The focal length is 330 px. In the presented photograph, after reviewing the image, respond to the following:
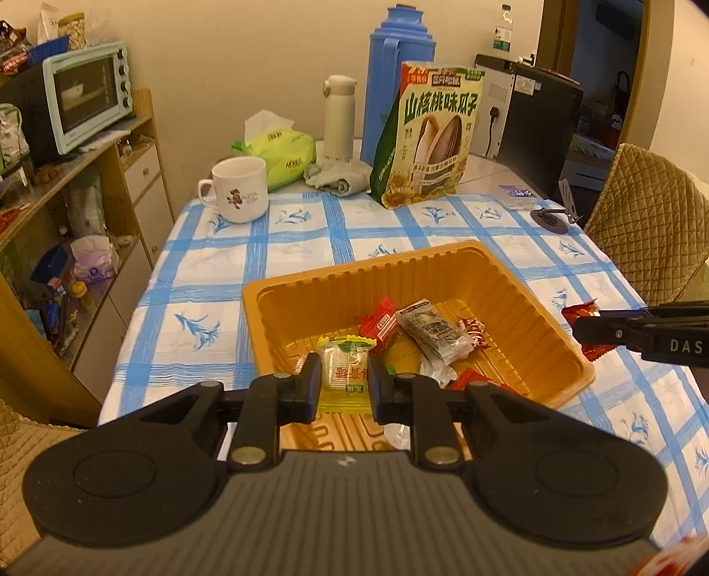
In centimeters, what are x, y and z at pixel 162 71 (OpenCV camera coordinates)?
(-67.4, -76.9, 89.4)

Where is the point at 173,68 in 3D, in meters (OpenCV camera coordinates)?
(-0.629, -0.774, 0.899)

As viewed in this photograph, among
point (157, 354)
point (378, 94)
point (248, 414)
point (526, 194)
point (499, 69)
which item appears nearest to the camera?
point (248, 414)

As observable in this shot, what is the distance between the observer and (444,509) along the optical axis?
0.045m

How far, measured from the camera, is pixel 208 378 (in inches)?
11.44

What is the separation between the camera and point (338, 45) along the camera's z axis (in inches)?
37.17

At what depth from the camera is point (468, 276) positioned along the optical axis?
0.375 metres

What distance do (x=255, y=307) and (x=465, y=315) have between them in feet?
0.789

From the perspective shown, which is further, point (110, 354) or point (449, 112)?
point (110, 354)

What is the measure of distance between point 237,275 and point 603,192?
3.489 ft

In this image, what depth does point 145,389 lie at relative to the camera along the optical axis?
27.1 cm

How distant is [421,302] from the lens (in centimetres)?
36.2

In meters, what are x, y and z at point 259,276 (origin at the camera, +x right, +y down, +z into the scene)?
(-0.109, -0.005, 0.404)

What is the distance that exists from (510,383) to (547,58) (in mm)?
2863

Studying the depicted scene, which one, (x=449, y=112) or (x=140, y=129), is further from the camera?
(x=140, y=129)

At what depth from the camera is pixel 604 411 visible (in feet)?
0.875

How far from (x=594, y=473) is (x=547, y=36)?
3.037m

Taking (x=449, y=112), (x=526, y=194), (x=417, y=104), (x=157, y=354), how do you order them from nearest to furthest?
(x=157, y=354) < (x=417, y=104) < (x=449, y=112) < (x=526, y=194)

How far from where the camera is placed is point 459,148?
53.7 cm

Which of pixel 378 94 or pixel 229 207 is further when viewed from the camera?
pixel 378 94

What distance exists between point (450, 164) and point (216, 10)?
98.5cm

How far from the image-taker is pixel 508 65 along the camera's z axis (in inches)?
30.49

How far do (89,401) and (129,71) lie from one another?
1140 mm
